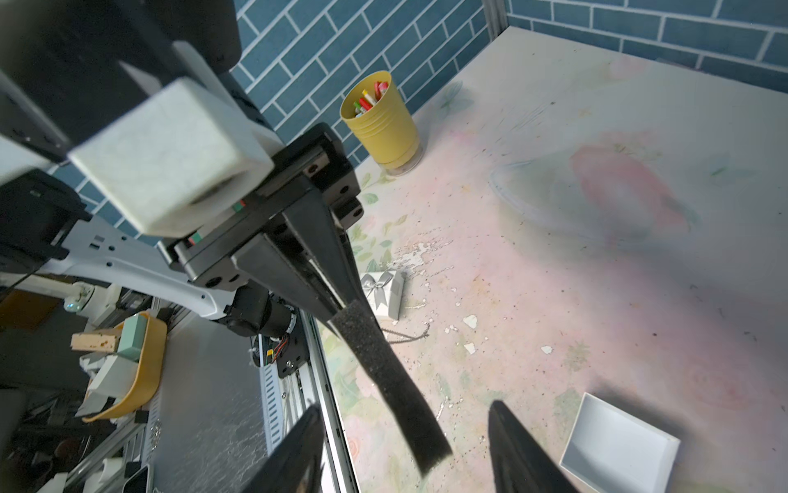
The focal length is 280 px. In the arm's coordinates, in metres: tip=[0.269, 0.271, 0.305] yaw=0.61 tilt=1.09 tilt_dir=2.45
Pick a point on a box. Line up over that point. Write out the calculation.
Box: pixel (619, 454)
Going straight down, the gripper lands at: (399, 413)
Gap right in the image: about 0.095 m
Gap up in the image: about -0.015 m
Image right, in the arm's axes = (cos(yaw), sin(yaw)) = (cos(0.61), sin(0.61)) = (0.820, 0.573)
Image up, in the arm's axes = (-sin(yaw), cos(yaw)) = (-0.573, 0.820)
Move = gap right * image right + gap up * image up = 0.095 * (0.820, 0.573) + (-0.015) * (-0.573, 0.820) = (0.086, 0.042) m
Goal = tip + move = (0.269, 0.271) + (0.086, 0.042) = (0.355, 0.313) m
Distance to move = sqrt(0.086^2 + 0.042^2) = 0.096 m
Lined up before the move (within 0.02 m)? 0.096 >= 0.02, so no
